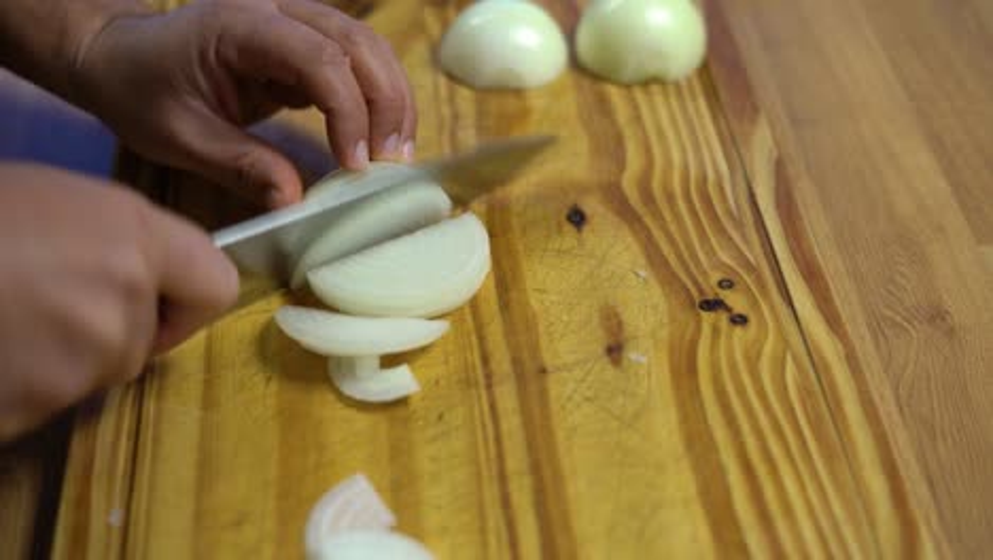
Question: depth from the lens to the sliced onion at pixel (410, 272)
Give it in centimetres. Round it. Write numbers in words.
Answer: Sixty-seven centimetres.

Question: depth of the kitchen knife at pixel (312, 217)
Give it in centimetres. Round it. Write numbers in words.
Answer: Sixty-five centimetres.

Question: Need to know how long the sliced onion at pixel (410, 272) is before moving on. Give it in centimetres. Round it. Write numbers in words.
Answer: Eight centimetres.

